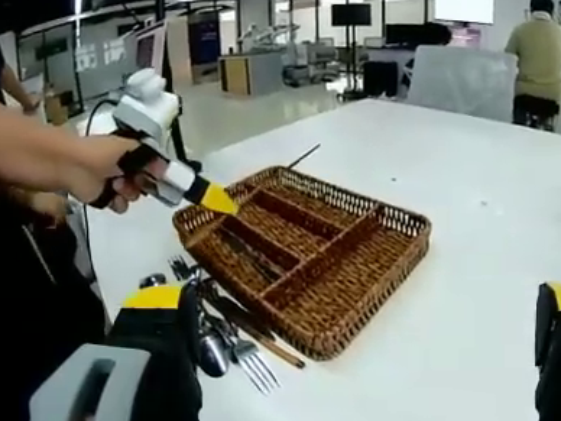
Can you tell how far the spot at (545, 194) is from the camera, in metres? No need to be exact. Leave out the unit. 0.45
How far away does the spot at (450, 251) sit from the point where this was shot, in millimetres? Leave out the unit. 401
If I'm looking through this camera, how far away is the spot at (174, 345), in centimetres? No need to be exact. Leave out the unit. 8
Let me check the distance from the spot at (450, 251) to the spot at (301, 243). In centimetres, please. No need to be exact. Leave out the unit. 23
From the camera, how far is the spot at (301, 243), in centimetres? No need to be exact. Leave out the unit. 48
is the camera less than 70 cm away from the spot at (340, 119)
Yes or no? no
